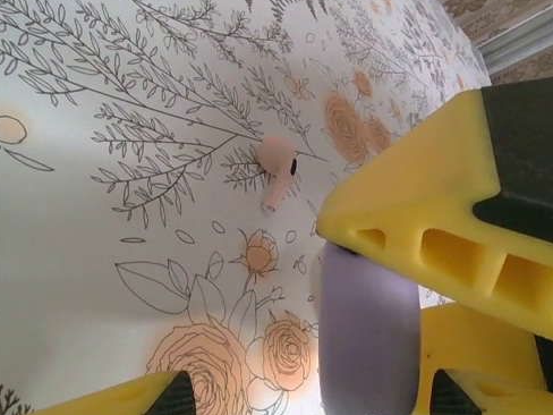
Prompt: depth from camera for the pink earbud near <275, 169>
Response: 18.8 cm

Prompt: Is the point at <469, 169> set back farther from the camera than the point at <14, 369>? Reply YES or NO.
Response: NO

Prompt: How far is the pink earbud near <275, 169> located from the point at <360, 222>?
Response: 11.0 cm

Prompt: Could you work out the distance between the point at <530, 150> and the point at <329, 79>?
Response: 20.5 cm

